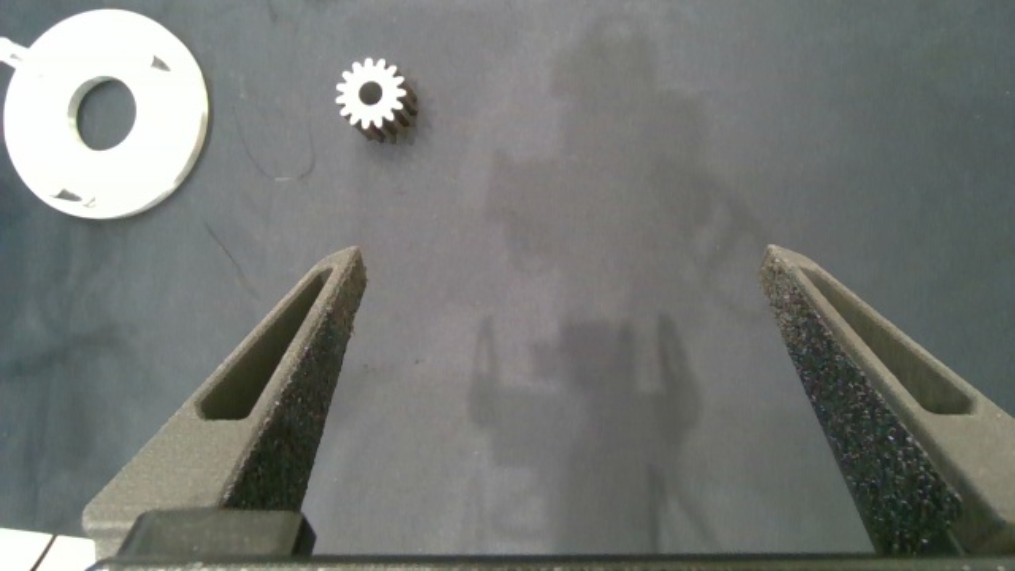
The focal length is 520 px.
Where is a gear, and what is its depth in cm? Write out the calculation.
Pixel: (375, 100)
Opposite edges: (352, 123), (401, 75)
Apparent span = √((401 - 352)² + (123 - 75)²) = 69 px
True span ≈ 3.9 cm
Distance from the camera = focal length × true span / apparent span = 520 × 3.9 / 69 = 29.4 cm
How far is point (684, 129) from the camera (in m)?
0.30
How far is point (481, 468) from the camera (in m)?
0.31
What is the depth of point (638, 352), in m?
0.30
